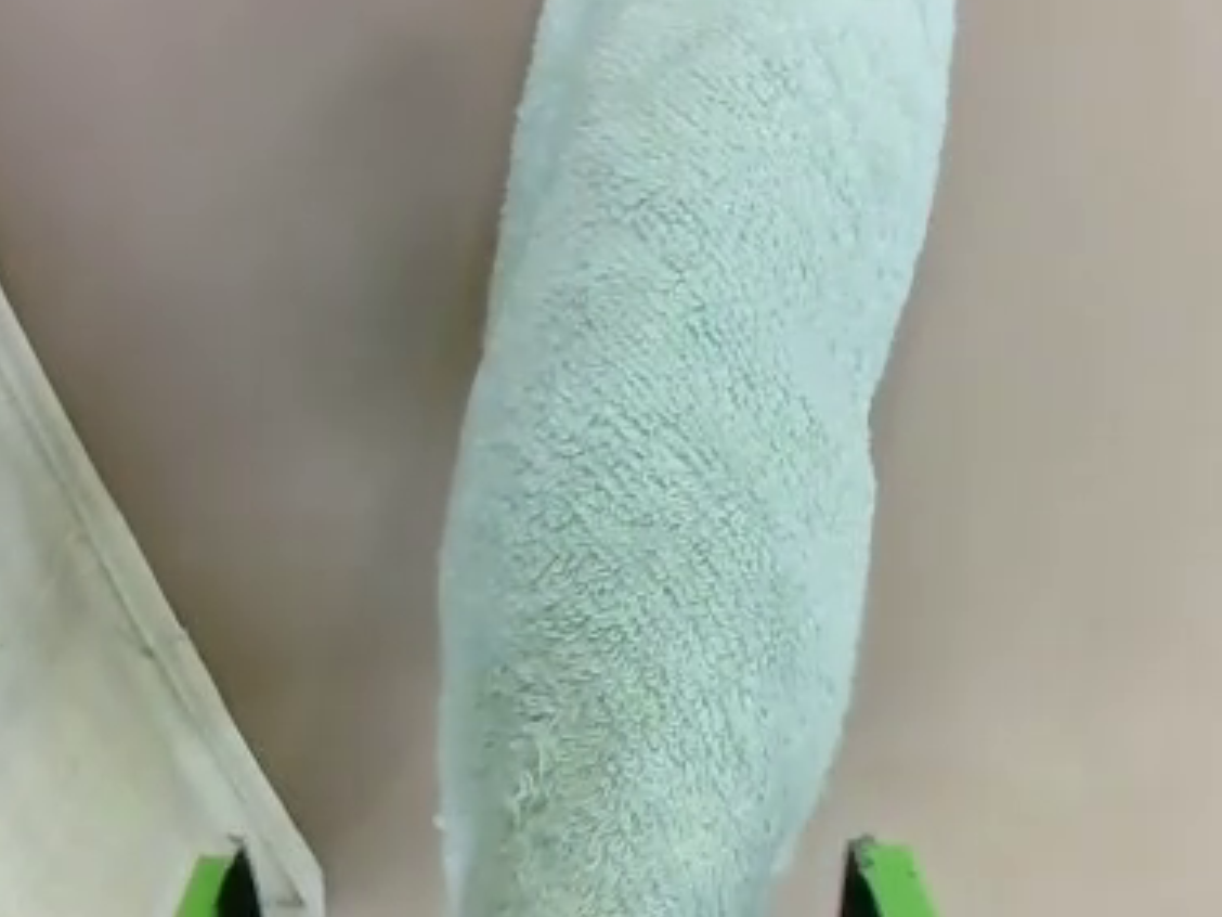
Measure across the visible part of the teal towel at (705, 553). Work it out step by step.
True span ≈ 6.0 cm
Edge pixels: (451, 510), (864, 580)
Span in pixels = √((864 − 451)² + (580 − 510)²) = 419 px
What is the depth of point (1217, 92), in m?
0.25
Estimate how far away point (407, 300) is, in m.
0.27
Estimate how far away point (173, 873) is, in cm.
25.4
